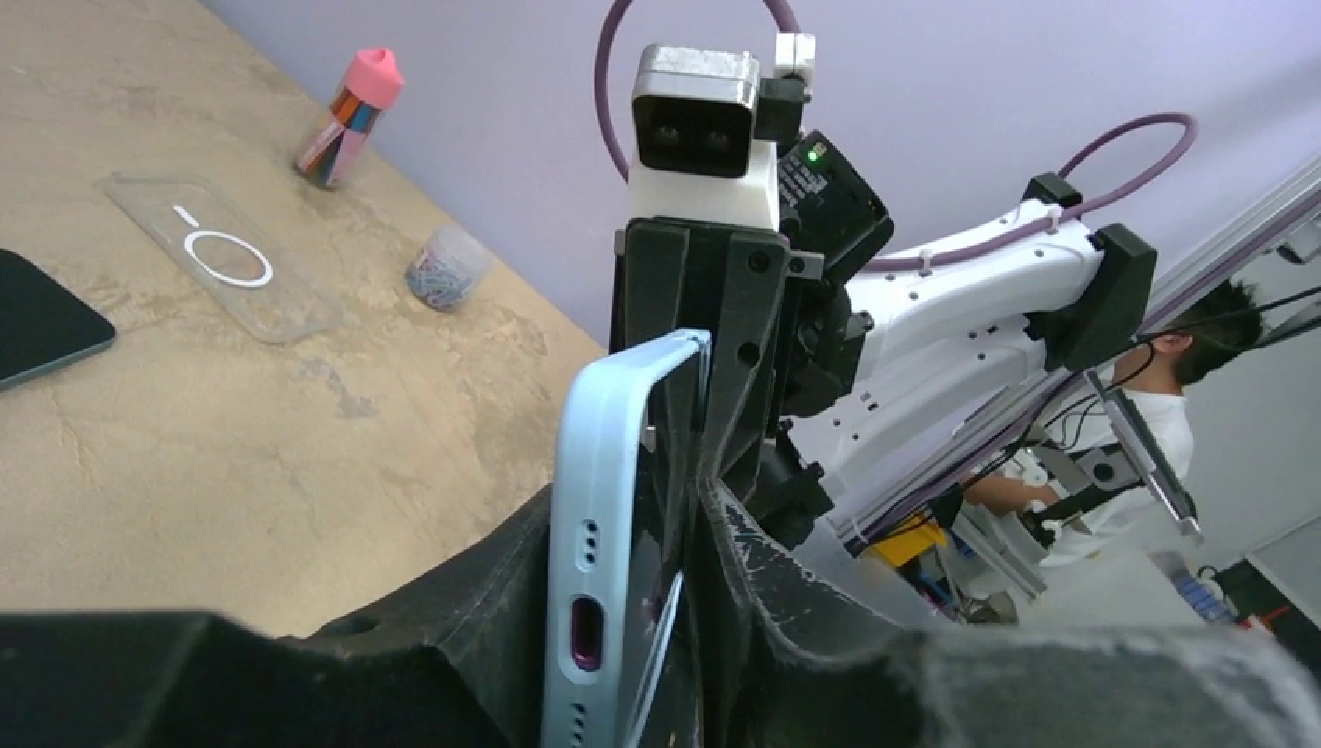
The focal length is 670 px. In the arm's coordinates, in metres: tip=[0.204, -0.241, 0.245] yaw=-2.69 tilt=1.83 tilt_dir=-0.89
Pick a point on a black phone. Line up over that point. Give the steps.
Black phone: at (56, 331)
Going straight down, the gripper lands: below the image
Offset right in the image ≈ -0.199 m
Offset up in the image ≈ 0.185 m
Image right, in the arm's axes = (cos(yaw), sin(yaw)) = (cos(-2.69), sin(-2.69)) = (-0.900, -0.436)
Image up, in the arm's axes = (-sin(yaw), cos(yaw)) = (0.436, -0.900)
Move = offset right × image right + offset up × image up = -0.199 × (-0.900, -0.436) + 0.185 × (0.436, -0.900) = (0.260, -0.080) m
New position = tip + move = (0.204, -0.241) + (0.260, -0.080) = (0.464, -0.321) m
Distance to move = √(0.260² + (-0.080)²) = 0.272 m
Lined up before the move (within 0.02 m)? 0.272 ≥ 0.02, so no
